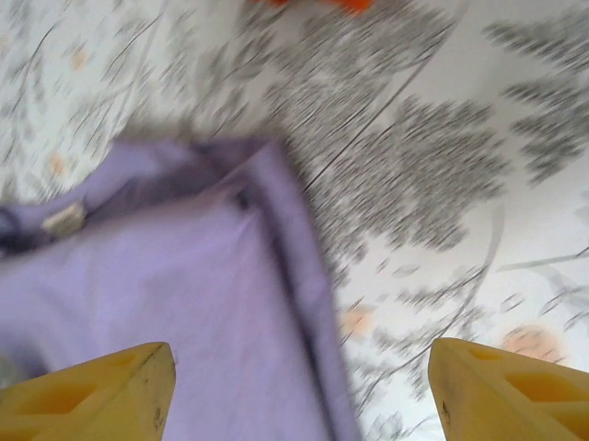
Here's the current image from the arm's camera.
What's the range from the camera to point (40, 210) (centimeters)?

27.5

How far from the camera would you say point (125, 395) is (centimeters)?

6.9

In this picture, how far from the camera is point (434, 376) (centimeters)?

9.1

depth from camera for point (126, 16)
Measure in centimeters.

19.3

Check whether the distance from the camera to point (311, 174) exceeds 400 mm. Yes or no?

no

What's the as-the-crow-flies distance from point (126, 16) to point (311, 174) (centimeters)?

13.9

